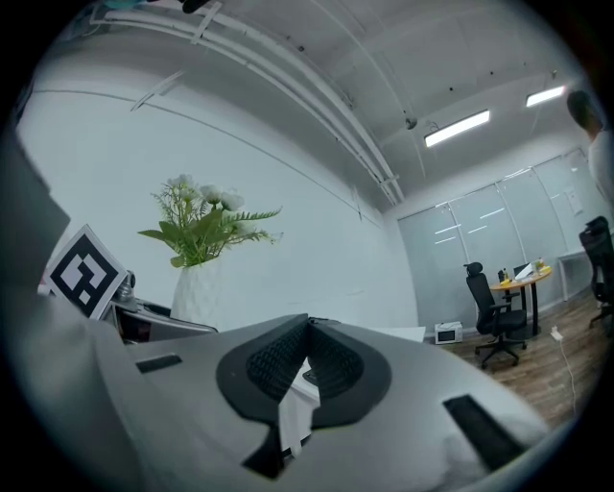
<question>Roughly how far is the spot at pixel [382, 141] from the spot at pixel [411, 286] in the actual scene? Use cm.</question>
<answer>322.2 cm</answer>
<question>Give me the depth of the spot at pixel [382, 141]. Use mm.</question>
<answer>2554 mm</answer>
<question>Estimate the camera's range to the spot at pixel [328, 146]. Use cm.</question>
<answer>218.6 cm</answer>
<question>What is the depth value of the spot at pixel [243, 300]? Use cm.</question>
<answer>68.7 cm</answer>
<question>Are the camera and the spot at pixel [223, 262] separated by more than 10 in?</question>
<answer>Yes</answer>
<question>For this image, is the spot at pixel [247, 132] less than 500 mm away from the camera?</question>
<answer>No</answer>
